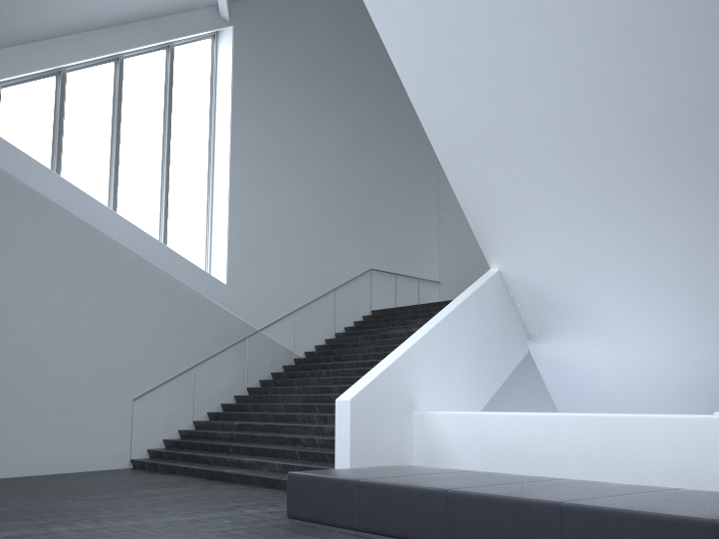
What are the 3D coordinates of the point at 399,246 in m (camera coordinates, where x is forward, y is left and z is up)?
(24.48, -1.12, 0.64)

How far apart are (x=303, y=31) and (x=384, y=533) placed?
54.9 ft

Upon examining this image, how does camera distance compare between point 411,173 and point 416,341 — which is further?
point 411,173

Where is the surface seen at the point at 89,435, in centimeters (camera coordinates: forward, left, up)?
(1612, 485, -299)

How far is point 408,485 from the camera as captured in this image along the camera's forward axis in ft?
23.7

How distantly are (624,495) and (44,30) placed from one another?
44.0 feet

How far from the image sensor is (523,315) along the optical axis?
17.5m

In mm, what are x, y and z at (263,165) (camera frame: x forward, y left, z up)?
(20369, 2197, 2376)

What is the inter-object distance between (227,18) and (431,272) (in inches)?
380

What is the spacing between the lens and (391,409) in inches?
492

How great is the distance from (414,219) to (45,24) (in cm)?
1222

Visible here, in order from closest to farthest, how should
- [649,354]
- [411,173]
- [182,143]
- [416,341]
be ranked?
[416,341], [649,354], [182,143], [411,173]

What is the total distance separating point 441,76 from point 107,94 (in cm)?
781

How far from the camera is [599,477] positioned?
33.6 ft

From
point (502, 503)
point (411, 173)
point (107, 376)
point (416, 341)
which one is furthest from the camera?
point (411, 173)

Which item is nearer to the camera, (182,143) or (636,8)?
(636,8)

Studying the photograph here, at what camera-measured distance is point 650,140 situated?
11.2m

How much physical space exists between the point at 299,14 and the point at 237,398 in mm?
9554

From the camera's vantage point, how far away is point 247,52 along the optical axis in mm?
20264

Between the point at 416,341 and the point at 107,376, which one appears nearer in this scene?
the point at 416,341

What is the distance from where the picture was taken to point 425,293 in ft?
83.1

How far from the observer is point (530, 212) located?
14425 millimetres

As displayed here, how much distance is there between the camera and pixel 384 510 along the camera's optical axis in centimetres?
740
